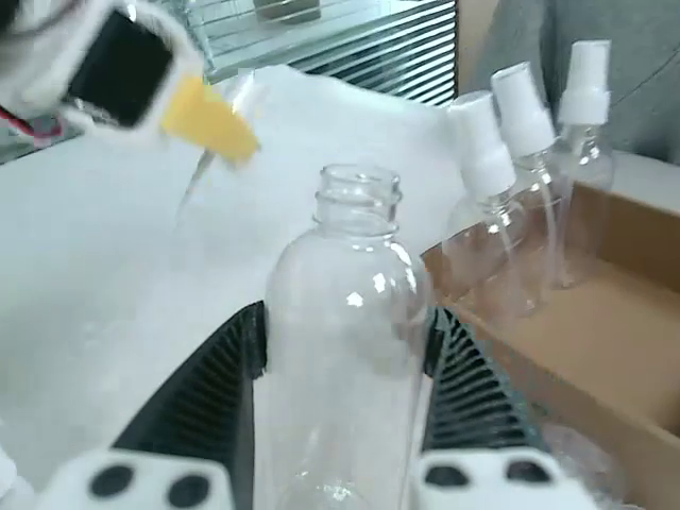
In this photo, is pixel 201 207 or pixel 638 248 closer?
pixel 638 248

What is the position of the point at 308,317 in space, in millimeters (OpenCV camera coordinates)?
(-11, 16, 122)

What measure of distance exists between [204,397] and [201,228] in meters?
0.340

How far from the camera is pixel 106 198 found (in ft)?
1.545

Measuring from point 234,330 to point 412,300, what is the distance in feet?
0.150

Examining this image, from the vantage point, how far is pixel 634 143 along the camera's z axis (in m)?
0.428

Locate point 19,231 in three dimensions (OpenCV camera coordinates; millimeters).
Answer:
(-301, -22, 435)

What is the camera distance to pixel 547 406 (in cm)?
22.4

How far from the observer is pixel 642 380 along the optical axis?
0.258 m

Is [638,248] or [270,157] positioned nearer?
[638,248]

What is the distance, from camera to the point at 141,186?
0.484 metres

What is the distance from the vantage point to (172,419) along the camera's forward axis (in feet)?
0.285

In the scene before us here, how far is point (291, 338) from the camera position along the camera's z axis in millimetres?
125

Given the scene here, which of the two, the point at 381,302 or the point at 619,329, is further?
the point at 619,329

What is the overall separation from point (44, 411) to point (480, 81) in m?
0.500

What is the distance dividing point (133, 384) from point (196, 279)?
3.74 inches

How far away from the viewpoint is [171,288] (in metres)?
0.353
